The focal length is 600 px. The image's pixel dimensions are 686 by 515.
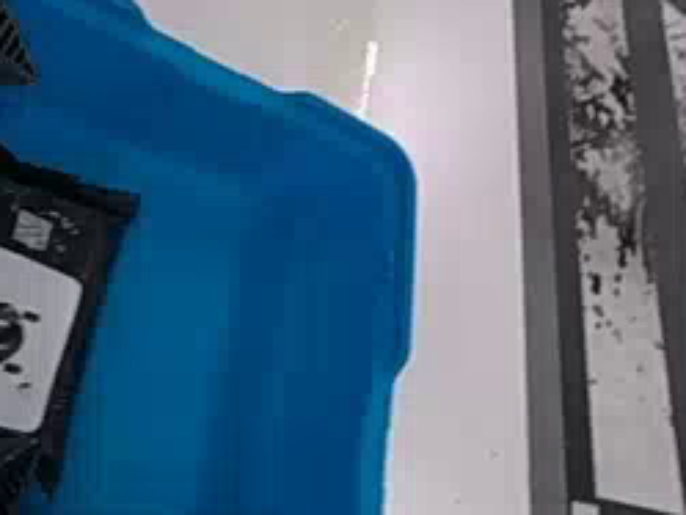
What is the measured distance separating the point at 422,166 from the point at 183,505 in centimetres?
28.8

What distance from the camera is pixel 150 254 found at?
29.7 centimetres

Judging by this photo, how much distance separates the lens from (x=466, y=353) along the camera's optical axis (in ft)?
1.381

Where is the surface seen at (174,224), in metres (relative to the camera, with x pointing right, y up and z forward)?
(-0.090, 0.018, 0.311)

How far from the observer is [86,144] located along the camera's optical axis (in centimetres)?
29.3

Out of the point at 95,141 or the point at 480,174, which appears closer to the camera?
the point at 95,141

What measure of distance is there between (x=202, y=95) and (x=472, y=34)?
0.338 m

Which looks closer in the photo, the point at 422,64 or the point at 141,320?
the point at 141,320

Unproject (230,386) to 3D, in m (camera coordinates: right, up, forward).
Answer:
(-0.059, -0.067, 0.304)

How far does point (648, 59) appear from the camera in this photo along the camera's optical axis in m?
2.714

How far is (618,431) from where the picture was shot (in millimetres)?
1823

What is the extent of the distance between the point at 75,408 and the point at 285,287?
0.432 feet

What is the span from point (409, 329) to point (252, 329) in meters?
0.085

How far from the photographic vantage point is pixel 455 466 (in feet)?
1.263

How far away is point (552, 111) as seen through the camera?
2.132m

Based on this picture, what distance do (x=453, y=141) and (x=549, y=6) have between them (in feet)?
7.051

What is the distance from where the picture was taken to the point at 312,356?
313 millimetres

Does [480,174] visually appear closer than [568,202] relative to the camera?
Yes

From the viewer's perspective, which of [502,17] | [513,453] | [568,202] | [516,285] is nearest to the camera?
[513,453]

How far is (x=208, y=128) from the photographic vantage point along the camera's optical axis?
301 millimetres

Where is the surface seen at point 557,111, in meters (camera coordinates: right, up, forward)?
(0.719, 0.497, 2.148)

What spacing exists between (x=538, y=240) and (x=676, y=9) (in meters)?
1.921

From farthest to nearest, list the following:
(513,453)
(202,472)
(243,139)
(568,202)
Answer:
(568,202), (513,453), (243,139), (202,472)
